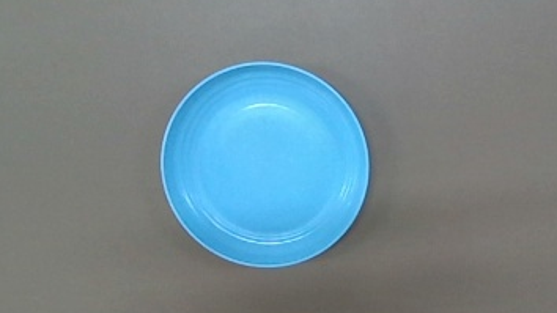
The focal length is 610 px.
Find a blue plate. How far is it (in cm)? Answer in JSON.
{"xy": [265, 148], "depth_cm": 59.2}
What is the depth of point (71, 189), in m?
0.605
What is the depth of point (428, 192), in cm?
60.9
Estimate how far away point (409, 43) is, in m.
0.582
